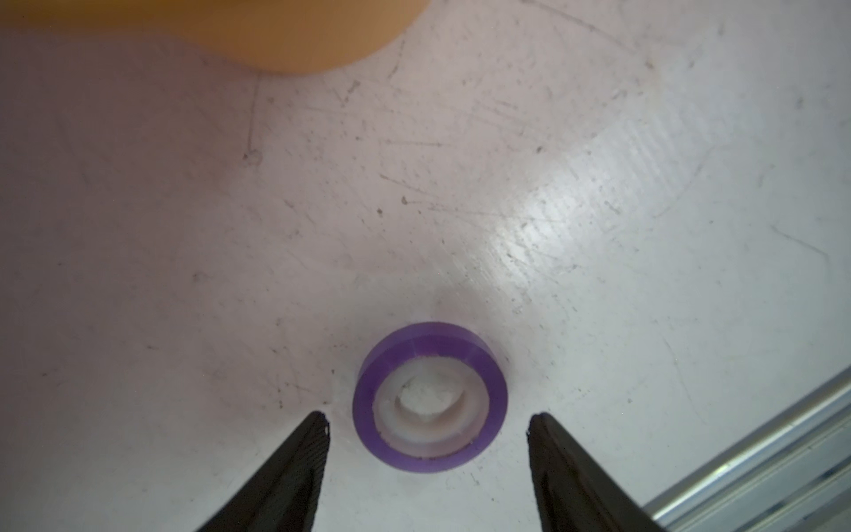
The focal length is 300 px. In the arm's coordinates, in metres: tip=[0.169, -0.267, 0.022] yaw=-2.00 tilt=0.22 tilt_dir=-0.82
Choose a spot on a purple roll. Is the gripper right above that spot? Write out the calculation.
Purple roll: pixel (430, 405)
Spot straight below the gripper: (422, 400)
Offset right in the image ≈ 0.003 m
Offset up in the image ≈ -0.003 m
Image right, in the arm's axes = (cos(yaw), sin(yaw)) = (cos(-2.00), sin(-2.00)) = (-0.416, -0.909)
Image up, in the arm's axes = (-sin(yaw), cos(yaw)) = (0.909, -0.416)
Move = offset right · image right + offset up · image up = 0.003 · (-0.416, -0.909) + (-0.003) · (0.909, -0.416) = (-0.004, -0.001) m
New position = tip + move = (0.169, -0.267) + (-0.004, -0.001) = (0.165, -0.268) m
Length of the move = √((-0.004)² + (-0.001)²) = 0.004 m
Lined up (within 0.02 m)? 0.004 < 0.02, so yes
